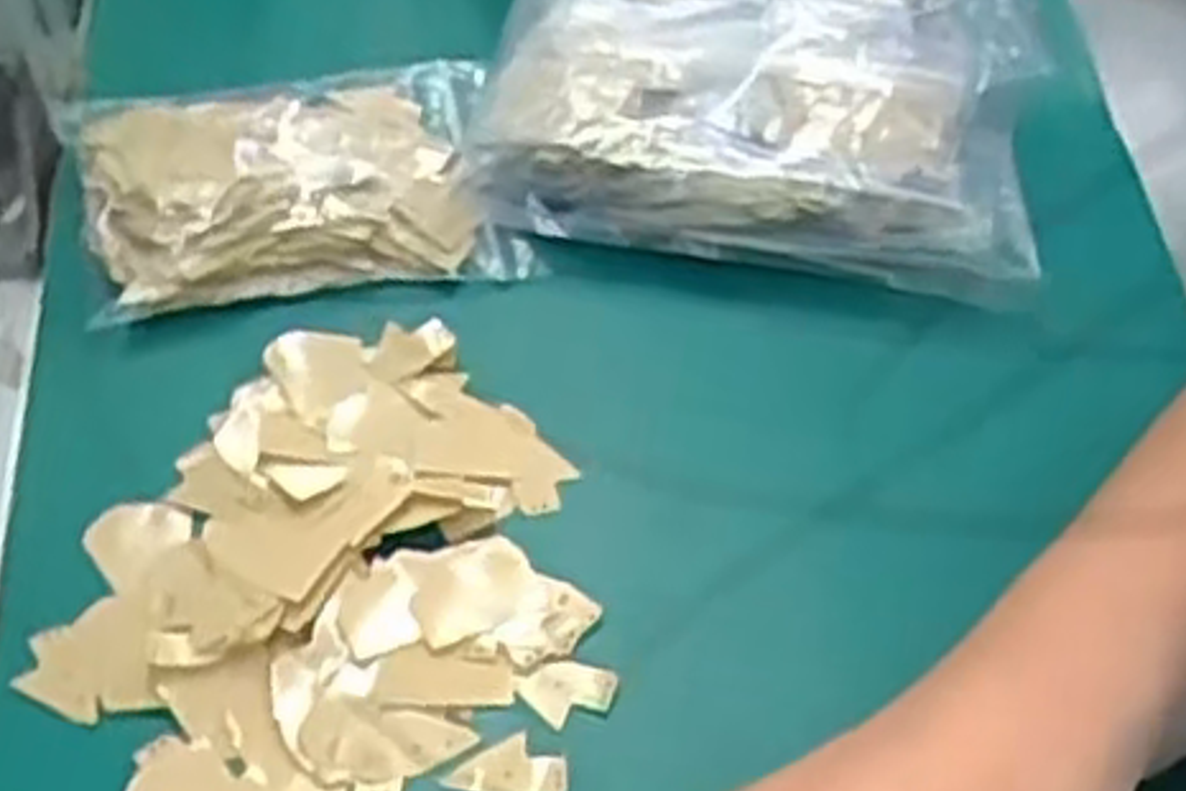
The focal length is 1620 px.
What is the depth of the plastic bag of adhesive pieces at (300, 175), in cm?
43.0
